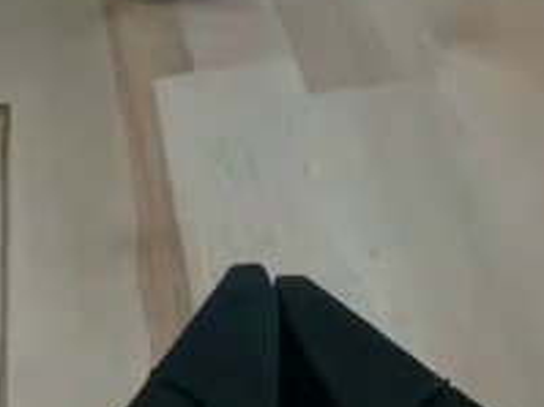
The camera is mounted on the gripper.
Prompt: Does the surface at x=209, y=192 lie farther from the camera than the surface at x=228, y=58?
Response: No

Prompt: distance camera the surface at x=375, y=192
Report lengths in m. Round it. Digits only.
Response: 0.23

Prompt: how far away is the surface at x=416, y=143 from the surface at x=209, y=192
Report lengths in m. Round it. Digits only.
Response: 0.06

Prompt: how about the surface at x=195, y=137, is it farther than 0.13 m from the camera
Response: Yes

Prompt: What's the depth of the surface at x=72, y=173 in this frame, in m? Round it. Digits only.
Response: 0.24

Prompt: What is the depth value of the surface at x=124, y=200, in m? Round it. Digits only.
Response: 0.23

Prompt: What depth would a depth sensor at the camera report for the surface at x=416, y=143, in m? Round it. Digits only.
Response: 0.24

